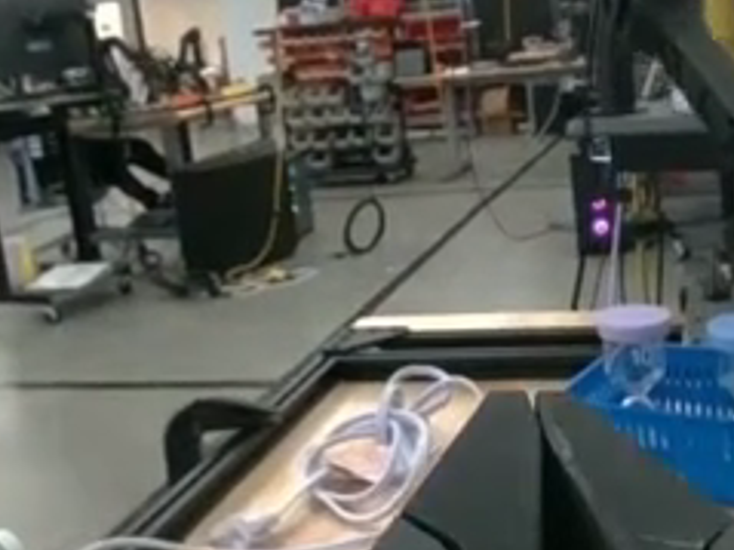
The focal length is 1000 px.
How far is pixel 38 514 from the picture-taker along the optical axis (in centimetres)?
261.4

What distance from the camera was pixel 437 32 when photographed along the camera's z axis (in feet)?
17.379

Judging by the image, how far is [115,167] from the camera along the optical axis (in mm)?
4900

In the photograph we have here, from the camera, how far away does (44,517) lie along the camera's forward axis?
260.8 cm

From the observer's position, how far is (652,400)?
1.939ft

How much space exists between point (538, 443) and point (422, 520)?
20 mm

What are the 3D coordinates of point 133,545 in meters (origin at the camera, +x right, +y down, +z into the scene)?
(-0.123, 0.144, 0.546)

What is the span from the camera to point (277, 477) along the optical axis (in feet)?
2.149

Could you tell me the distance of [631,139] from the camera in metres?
1.121

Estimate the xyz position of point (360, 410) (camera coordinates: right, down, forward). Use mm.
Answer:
(-2, 100, 746)

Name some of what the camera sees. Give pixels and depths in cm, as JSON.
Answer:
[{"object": "blue tray", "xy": [714, 428], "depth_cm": 54.3}]

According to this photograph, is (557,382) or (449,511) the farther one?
(557,382)

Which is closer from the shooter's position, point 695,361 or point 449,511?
point 449,511

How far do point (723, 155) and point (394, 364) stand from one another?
0.307 m

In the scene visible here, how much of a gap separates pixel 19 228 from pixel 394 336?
15.550 ft

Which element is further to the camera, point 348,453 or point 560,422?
point 348,453

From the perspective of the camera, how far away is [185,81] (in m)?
5.295

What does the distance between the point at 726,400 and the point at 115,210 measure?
16.122 feet
